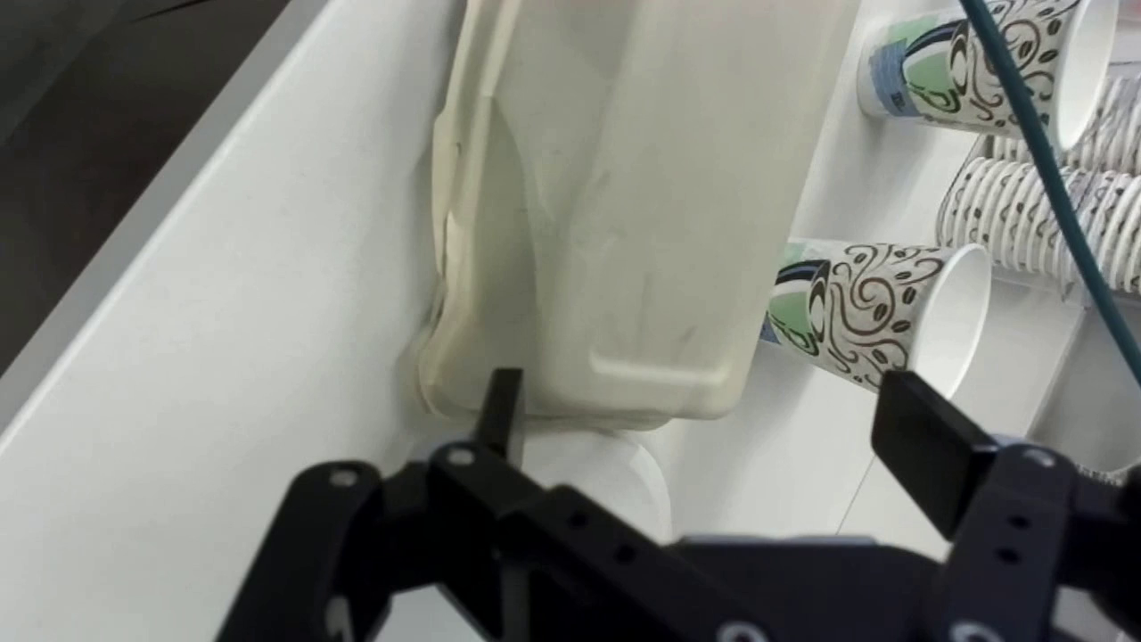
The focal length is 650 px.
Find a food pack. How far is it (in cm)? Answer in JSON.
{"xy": [669, 223], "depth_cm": 20.9}
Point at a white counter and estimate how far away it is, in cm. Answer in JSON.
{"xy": [223, 358], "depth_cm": 20.1}
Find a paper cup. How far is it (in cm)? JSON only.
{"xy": [873, 311], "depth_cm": 30.5}
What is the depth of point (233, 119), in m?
0.191
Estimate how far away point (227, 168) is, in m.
0.189
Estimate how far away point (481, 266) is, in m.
0.200
